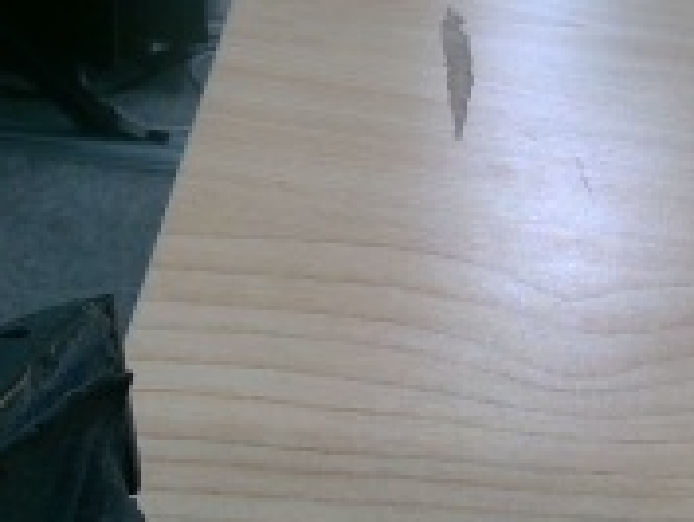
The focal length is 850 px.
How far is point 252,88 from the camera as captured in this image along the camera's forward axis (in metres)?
0.253

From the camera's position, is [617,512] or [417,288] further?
[417,288]

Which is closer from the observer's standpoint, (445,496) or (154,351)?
(445,496)

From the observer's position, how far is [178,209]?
8.12 inches

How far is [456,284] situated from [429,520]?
0.065 m

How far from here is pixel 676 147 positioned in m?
0.259

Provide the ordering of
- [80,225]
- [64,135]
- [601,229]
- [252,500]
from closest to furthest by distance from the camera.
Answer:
1. [252,500]
2. [601,229]
3. [80,225]
4. [64,135]

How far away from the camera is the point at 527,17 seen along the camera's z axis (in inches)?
12.67

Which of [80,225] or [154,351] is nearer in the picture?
[154,351]

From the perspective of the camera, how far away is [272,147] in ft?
0.758

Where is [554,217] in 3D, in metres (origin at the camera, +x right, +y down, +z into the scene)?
(0.055, -0.011, 0.220)

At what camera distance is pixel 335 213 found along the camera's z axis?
0.691 feet

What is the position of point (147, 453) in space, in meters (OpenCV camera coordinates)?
(-0.034, 0.033, 0.151)

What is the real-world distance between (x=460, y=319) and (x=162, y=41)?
52.47 inches

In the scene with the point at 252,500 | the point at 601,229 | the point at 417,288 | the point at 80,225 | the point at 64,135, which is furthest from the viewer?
the point at 64,135

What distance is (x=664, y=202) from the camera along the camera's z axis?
0.232 meters

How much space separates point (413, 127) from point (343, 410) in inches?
4.32

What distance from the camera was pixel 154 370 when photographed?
16.6 centimetres

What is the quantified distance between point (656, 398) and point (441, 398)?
0.155 ft

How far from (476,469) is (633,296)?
0.070 meters

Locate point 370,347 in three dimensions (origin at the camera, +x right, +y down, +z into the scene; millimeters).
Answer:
(5, 18, 176)

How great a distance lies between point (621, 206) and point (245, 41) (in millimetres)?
128

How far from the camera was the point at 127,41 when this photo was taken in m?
1.391
